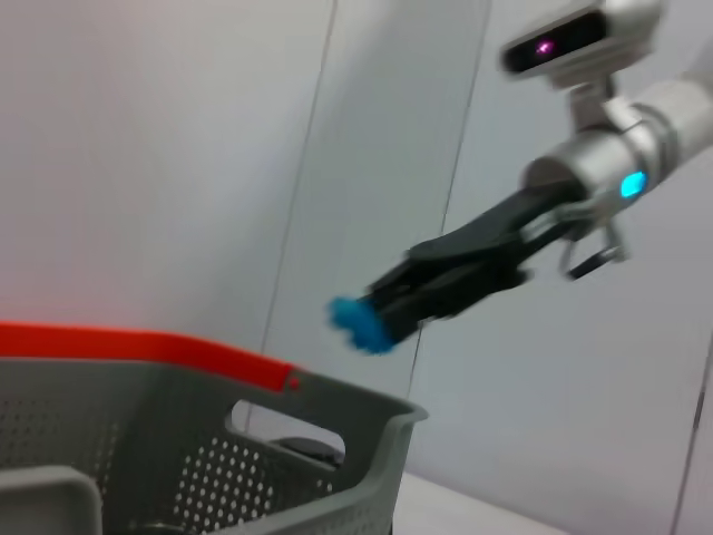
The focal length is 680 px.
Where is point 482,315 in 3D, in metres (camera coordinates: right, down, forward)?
(0.193, 0.063, 0.980)

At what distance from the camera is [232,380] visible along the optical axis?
53.9cm

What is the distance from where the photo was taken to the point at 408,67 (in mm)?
833

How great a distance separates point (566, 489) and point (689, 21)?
62.8 centimetres

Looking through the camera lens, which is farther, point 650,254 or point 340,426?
point 650,254

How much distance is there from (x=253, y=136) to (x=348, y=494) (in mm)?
380

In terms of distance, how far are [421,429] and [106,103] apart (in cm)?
69.0

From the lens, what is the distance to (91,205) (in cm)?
50.5

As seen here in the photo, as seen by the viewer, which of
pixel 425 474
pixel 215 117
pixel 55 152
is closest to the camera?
pixel 55 152

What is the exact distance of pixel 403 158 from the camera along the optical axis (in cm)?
86.9

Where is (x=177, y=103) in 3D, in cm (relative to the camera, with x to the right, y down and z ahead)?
(-13.9, -13.7, 55.2)

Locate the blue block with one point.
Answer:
(362,323)

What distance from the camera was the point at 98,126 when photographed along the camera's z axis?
0.50 m

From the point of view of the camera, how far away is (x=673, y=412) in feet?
2.81

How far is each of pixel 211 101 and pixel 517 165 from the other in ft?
1.64

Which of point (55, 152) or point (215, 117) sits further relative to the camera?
point (215, 117)

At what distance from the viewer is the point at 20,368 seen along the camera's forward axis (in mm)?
460

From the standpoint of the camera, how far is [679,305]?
0.86 meters
